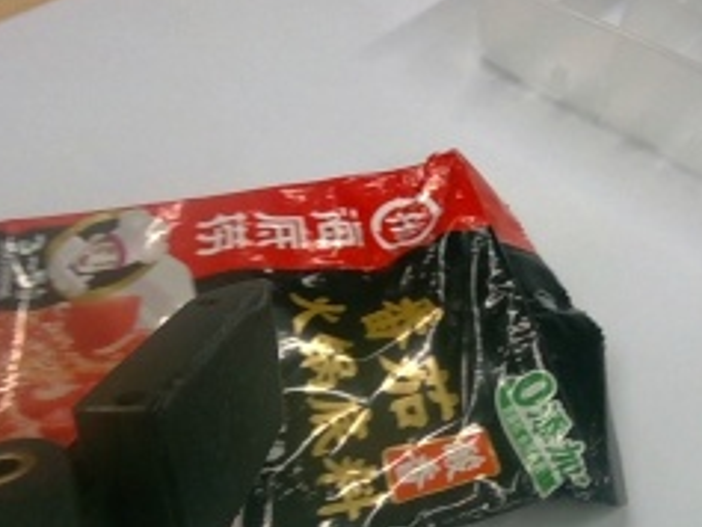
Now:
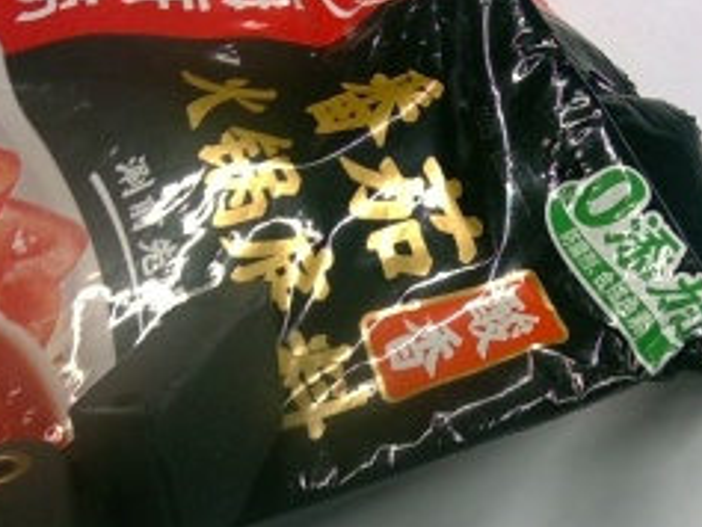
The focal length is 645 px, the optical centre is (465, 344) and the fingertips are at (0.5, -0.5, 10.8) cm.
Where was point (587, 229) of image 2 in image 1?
[518, 407]
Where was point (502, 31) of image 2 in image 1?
[482, 273]
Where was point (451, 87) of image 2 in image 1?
[447, 311]
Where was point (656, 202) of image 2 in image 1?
[559, 394]
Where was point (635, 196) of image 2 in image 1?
[547, 390]
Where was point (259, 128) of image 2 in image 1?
[334, 334]
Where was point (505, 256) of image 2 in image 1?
[470, 418]
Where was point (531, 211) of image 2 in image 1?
[488, 391]
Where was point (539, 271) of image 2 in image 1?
[489, 429]
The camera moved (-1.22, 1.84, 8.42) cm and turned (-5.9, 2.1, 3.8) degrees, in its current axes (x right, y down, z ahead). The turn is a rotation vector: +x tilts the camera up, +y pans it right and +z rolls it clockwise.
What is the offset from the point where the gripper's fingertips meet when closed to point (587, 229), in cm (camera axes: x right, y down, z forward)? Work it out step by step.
In image 1: (518, 407)
Lens distortion: small
With the camera's turn undone = (518, 407) rotated by (5.9, -2.1, -3.8) degrees = (496, 338)
Parallax in y = 338 - 229 = 109 px
Pixels from centre = 338 - 344 = -6 px
Depth = (focal length * move down - pixels from centre * move ahead) / parallax = (645 * 1.84 - (-6) * 8.42) / 109 = (1186.8 - (-50.52)) / 109 = 1237.32 / 109 = 11.4 cm
Right of the camera = (x - centre x) * depth / focal length = (587 - 465) * 11.4 / 645 = 2.2 cm
Down from the camera = (y - centre y) * depth / focal length = (229 - 344) * 11.4 / 645 = -2.0 cm
Offset = (right, down, depth) - fingertips = (2.2, -2.0, 11.4) - (0.5, -0.5, 10.8) = (1.7, -1.5, 0.6) cm
Between the fingers? maybe
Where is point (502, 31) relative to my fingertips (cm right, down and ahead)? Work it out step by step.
In image 1: (482, 273)
Lens distortion: small
With the camera's turn undone = (482, 273) rotated by (5.9, -2.1, -3.8) degrees = (451, 205)
Parallax in y = 205 - 31 = 174 px
Pixels from centre = 205 - 344 = -139 px
Depth = (focal length * move down - pixels from centre * move ahead) / parallax = (645 * 1.84 - (-139) * 8.42) / 174 = (1186.8 - (-1170.38)) / 174 = 2357.18 / 174 = 13.5 cm
Right of the camera = (x - centre x) * depth / focal length = (502 - 465) * 13.5 / 645 = 0.8 cm
Down from the camera = (y - centre y) * depth / focal length = (31 - 344) * 13.5 / 645 = -6.6 cm
Offset = (right, down, depth) - fingertips = (0.8, -6.6, 13.5) - (0.5, -0.5, 10.8) = (0.3, -6.1, 2.7) cm
Between the fingers? no
